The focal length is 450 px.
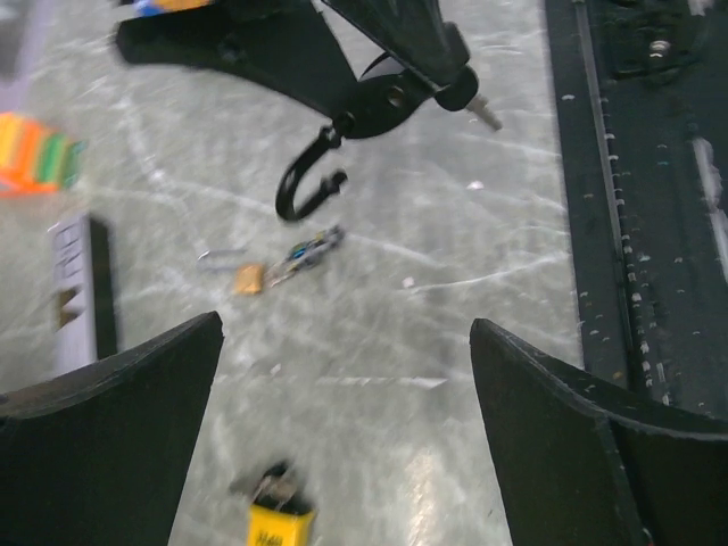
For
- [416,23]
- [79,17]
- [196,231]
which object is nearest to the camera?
[416,23]

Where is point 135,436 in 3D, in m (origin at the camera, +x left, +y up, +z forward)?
(0.049, -0.034, 0.095)

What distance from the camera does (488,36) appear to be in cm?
44.4

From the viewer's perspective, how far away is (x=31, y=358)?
0.489 metres

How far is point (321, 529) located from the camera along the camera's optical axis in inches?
13.80

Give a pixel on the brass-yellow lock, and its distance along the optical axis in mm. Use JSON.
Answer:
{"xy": [280, 526], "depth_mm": 332}

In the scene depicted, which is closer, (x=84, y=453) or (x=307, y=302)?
(x=84, y=453)

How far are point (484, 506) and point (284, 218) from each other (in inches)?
10.17

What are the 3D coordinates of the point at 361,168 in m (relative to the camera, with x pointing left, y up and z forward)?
(0.001, 0.106, 0.440)

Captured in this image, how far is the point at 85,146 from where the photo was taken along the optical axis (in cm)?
57.3

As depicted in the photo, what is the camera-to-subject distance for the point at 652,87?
0.378 metres

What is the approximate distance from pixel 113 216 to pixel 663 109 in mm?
571

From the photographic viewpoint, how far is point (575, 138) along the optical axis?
1.272 feet

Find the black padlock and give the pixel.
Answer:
(307, 188)

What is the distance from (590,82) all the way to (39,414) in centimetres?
46.4

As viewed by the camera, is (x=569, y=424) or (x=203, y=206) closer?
(x=569, y=424)

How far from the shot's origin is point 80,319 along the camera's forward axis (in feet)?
1.425

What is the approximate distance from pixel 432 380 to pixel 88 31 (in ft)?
2.303

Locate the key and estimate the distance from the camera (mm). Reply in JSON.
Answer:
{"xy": [305, 250], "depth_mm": 407}

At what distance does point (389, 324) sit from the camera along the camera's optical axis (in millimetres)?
385
